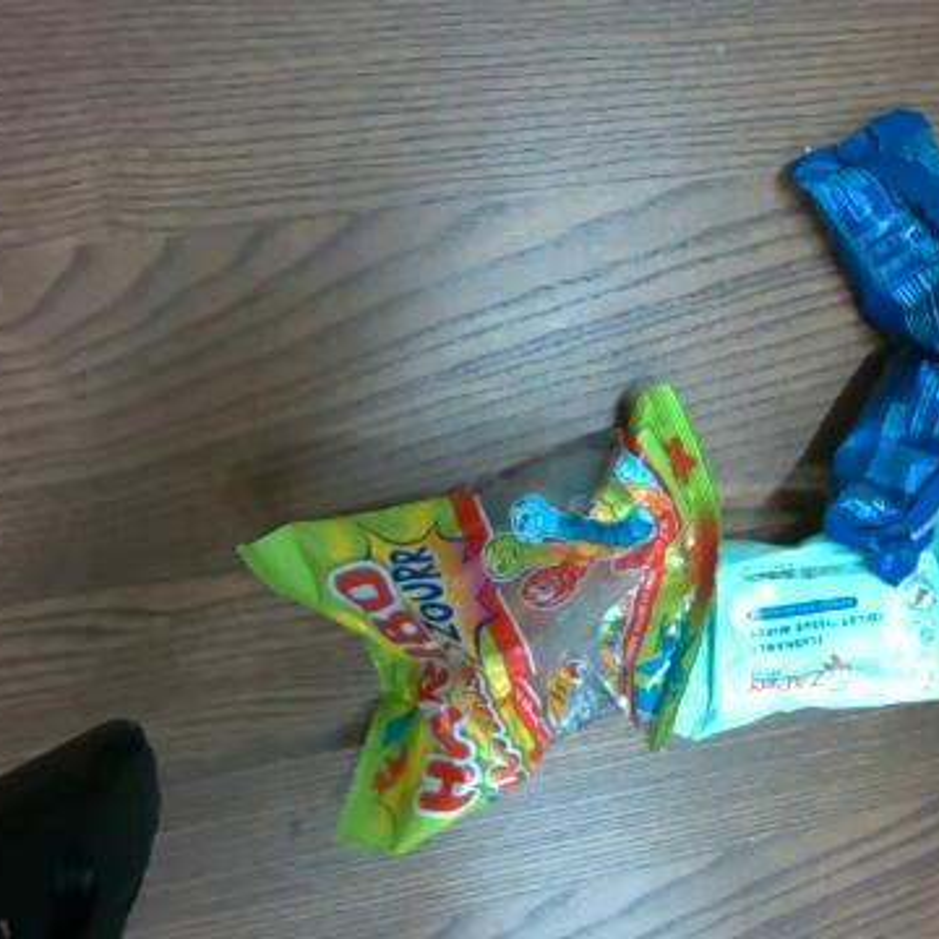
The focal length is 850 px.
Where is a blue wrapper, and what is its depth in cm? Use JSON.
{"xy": [880, 186], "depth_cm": 31.6}
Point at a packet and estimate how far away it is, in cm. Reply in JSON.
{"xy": [828, 637], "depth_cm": 33.2}
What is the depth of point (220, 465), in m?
0.311
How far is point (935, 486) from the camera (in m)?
0.327
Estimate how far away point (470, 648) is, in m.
0.282
